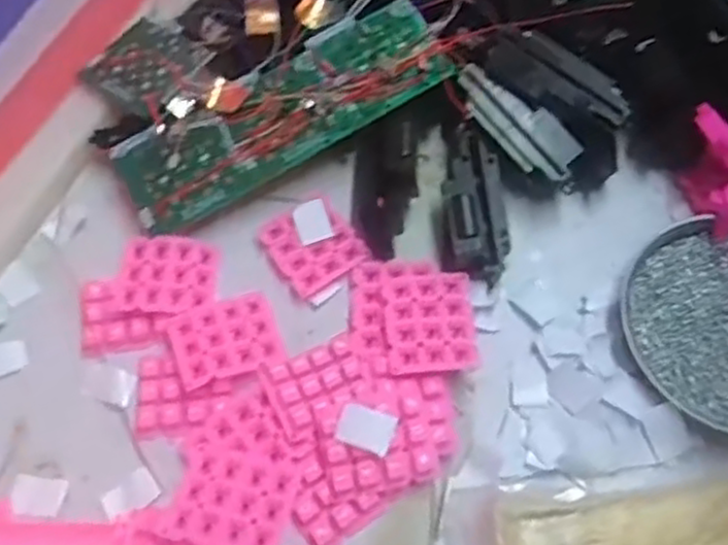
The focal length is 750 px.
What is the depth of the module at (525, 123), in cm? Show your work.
Opposite edges: (461, 67), (570, 177)
True span ≈ 9.7 cm
Apparent span = √((570 - 461)² + (177 - 67)²) = 155 px
Distance from the camera = focal length × true span / apparent span = 750 × 9.7 / 155 = 46.9 cm
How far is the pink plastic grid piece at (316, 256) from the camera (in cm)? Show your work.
Opposite edges: (287, 213), (338, 283)
True span ≈ 5.4 cm
Apparent span = √((338 - 287)² + (283 - 213)²) = 87 px
Distance from the camera = focal length × true span / apparent span = 750 × 5.4 / 87 = 46.6 cm
